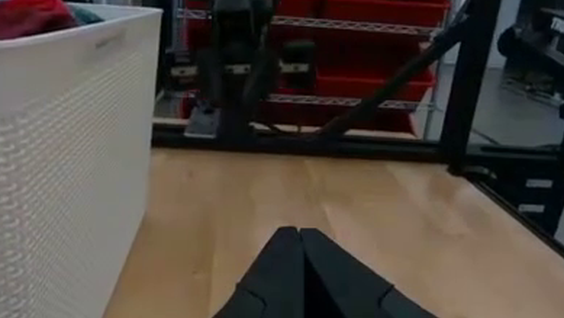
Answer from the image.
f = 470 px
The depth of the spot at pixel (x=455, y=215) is 0.587 m.
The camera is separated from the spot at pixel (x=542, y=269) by 0.479 m.
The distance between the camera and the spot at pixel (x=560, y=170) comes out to 0.816 m.
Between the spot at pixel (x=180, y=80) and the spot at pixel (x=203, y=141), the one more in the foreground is the spot at pixel (x=180, y=80).
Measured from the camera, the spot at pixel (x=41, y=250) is 0.194 m away.
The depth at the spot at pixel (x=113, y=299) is 0.355 m.
